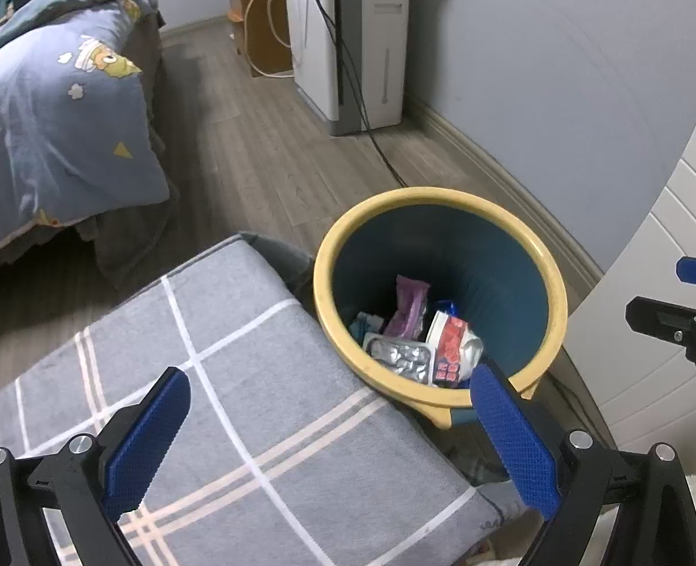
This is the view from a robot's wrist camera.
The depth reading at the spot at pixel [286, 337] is 323 millimetres.
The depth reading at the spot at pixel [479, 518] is 226 millimetres.
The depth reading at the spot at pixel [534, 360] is 274 millimetres.
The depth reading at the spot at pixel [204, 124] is 1031 millimetres.
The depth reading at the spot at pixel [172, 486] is 239 millimetres.
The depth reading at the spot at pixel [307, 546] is 216 millimetres.
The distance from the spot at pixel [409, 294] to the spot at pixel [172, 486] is 376 millimetres.
